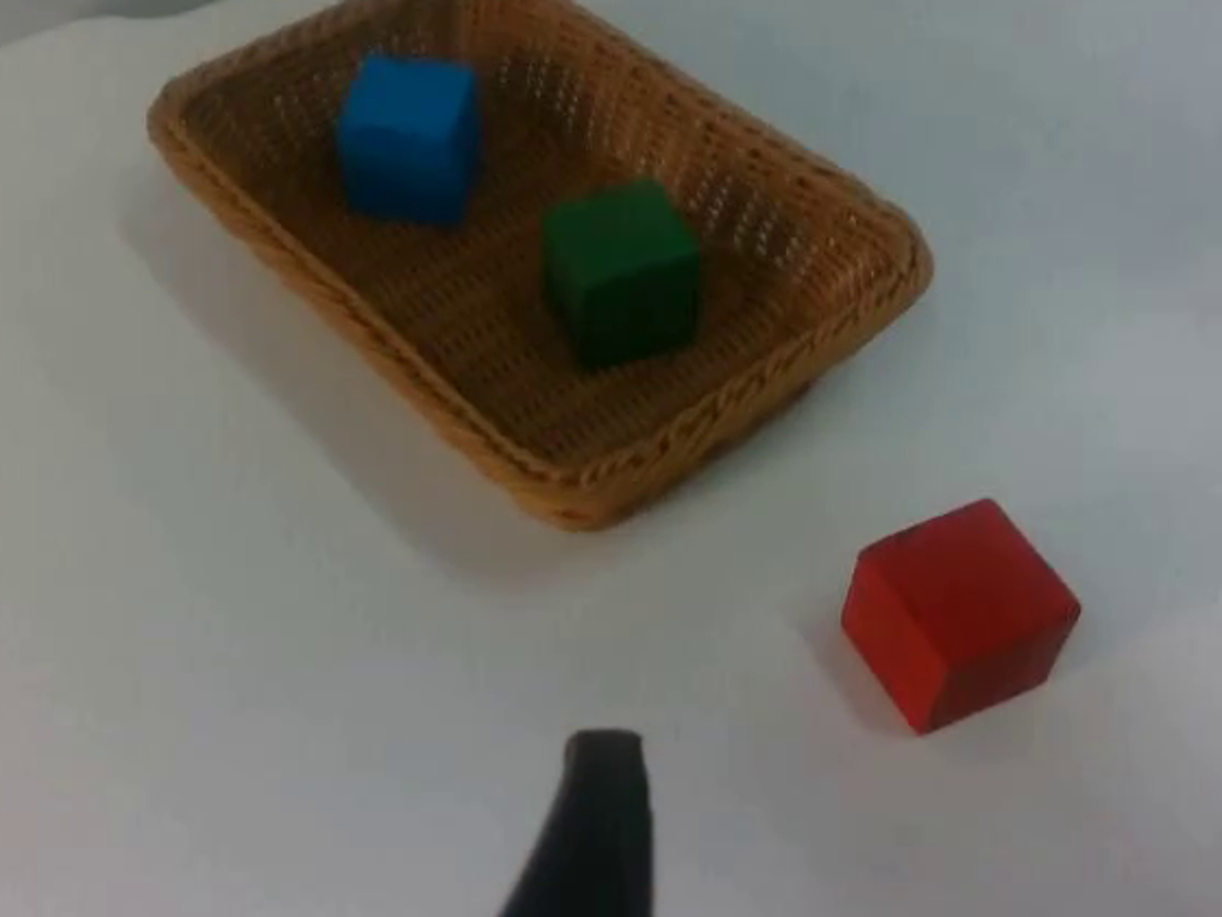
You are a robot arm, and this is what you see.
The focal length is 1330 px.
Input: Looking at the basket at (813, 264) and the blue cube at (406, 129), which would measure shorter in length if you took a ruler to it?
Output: blue cube
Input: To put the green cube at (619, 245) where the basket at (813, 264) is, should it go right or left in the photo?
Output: right
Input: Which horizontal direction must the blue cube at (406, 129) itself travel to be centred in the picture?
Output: right
